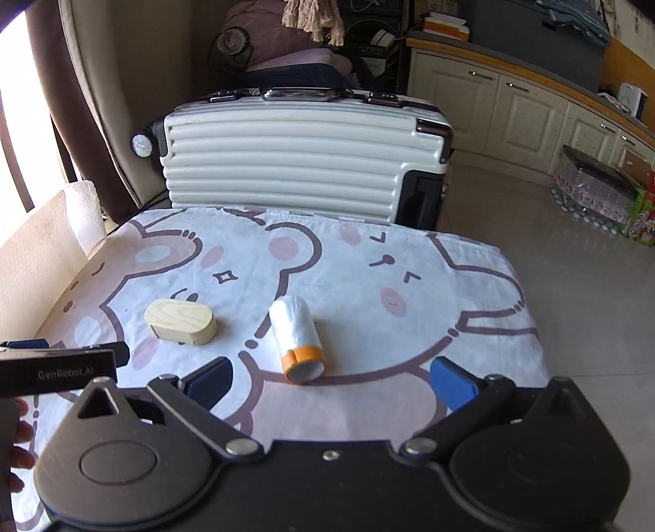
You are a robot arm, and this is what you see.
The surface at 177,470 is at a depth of 5 centimetres.
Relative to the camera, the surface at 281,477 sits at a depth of 5 centimetres.
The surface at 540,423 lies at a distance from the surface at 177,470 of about 8 centimetres.
